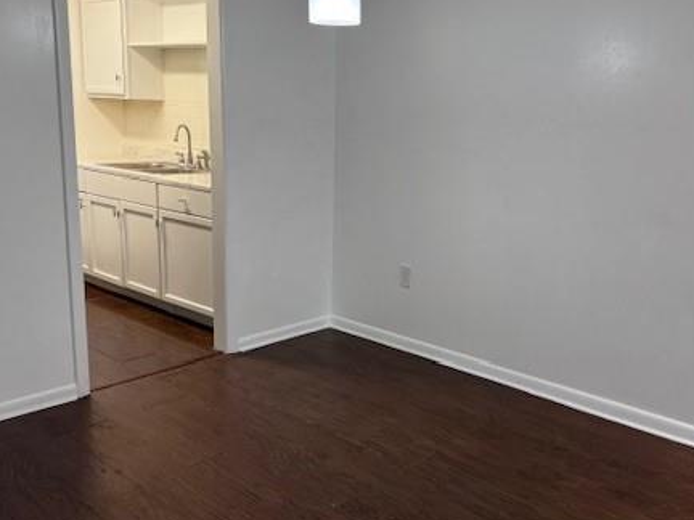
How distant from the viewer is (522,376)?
12.3ft

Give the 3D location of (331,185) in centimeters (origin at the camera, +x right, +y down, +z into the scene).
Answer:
(-9, -46, 455)

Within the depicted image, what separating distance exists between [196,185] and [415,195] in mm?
1280

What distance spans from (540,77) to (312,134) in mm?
1462

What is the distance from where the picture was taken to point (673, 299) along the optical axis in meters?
3.12

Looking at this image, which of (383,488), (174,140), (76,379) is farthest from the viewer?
(174,140)

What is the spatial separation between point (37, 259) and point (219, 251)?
102 cm

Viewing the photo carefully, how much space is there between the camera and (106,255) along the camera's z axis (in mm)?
5301

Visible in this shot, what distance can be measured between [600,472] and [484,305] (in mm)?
1176

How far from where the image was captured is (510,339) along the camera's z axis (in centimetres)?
378

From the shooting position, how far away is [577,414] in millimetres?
3440

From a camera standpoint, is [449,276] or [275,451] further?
[449,276]

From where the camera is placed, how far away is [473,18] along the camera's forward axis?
3.67 metres

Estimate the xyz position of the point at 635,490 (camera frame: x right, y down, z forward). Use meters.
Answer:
(1.10, 0.88, 2.77)

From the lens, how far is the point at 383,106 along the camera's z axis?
4.18 meters

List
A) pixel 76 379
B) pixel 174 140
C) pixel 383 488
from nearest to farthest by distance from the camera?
1. pixel 383 488
2. pixel 76 379
3. pixel 174 140

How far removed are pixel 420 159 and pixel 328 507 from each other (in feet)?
6.65

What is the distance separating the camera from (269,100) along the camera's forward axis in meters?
4.13

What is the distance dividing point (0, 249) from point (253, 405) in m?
1.29

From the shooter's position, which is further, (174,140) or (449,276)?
(174,140)

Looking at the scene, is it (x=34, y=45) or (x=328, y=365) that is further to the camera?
(x=328, y=365)

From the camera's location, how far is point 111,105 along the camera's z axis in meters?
5.96

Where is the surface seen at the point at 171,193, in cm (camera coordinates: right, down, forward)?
(-106, -41, 459)
